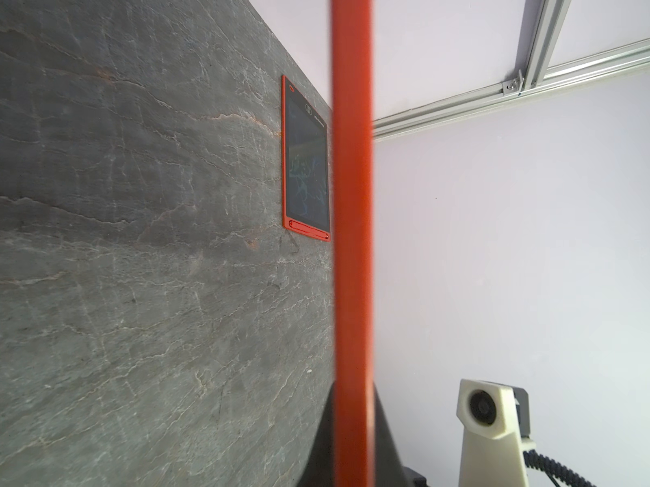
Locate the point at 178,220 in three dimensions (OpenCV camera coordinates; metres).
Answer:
(-0.126, -0.019, 0.247)

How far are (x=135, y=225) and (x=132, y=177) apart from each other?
1.36 inches

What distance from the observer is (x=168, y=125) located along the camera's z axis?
24.7 cm

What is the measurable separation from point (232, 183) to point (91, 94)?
0.129 metres

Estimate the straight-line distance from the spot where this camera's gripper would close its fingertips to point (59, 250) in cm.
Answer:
19.1

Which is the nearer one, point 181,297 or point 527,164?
point 181,297

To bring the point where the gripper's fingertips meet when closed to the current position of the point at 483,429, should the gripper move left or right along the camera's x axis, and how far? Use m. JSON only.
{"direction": "right", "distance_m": 0.095}

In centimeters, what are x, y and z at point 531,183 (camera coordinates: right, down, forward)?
(42.0, -11.4, 52.2)

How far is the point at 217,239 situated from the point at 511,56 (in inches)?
23.02

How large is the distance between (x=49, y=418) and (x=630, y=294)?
0.744 metres

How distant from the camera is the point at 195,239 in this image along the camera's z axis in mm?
260

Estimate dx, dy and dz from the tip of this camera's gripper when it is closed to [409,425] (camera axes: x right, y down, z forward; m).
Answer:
(0.179, 0.321, 0.492)

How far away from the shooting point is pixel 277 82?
0.406m

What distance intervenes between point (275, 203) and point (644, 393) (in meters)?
0.671

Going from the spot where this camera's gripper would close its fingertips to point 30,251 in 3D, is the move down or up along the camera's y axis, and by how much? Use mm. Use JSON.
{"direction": "up", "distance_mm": 45}

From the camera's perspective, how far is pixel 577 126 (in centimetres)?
49.5

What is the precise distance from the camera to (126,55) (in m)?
0.222

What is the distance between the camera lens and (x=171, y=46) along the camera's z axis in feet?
0.841

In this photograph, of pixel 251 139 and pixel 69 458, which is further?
pixel 251 139

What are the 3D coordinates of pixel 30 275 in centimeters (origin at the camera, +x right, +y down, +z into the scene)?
(-16.4, 1.7, 16.6)

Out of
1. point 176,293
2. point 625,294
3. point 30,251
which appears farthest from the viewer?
point 625,294

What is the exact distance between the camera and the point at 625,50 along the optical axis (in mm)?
445

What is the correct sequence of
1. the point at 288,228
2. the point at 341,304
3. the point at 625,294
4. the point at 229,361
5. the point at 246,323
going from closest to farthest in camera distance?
the point at 341,304 → the point at 229,361 → the point at 246,323 → the point at 288,228 → the point at 625,294

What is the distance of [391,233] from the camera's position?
0.643 meters

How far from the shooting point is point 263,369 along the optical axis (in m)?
0.322

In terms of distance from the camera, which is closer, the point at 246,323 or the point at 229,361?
the point at 229,361

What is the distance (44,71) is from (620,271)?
76.3 cm
